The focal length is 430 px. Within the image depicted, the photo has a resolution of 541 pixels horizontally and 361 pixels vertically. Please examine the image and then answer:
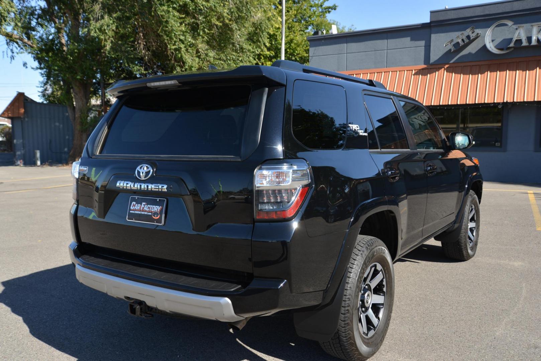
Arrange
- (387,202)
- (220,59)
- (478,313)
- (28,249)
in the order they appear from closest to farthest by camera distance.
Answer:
(387,202), (478,313), (28,249), (220,59)

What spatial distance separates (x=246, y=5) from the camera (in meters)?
18.6

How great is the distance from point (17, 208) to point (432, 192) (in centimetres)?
835

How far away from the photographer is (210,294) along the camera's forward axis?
92.2 inches

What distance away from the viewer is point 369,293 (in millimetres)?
3010

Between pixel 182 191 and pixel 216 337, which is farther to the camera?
pixel 216 337

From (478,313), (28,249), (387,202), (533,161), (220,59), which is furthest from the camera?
(220,59)

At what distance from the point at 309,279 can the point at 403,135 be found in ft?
6.51

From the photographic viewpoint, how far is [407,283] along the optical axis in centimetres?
455

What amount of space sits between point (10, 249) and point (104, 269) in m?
3.87

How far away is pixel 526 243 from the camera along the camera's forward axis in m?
6.22

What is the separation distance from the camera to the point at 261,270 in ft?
7.70

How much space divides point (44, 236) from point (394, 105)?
5412 millimetres

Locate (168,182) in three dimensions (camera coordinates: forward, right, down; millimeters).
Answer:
(2594, -617, 9)

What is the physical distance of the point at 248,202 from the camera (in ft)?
7.77

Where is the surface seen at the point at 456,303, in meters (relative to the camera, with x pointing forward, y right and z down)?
(3.98, 1.72, 1.14)

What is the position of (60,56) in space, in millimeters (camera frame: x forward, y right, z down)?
(19219, -9366, -5530)

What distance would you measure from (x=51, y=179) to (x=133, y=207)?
14634 mm

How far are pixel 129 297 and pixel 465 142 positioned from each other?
3876 mm

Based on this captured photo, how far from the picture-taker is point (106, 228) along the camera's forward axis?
2.88 m

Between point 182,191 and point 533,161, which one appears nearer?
point 182,191

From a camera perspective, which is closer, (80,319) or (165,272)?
(165,272)

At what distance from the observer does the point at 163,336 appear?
3.35m
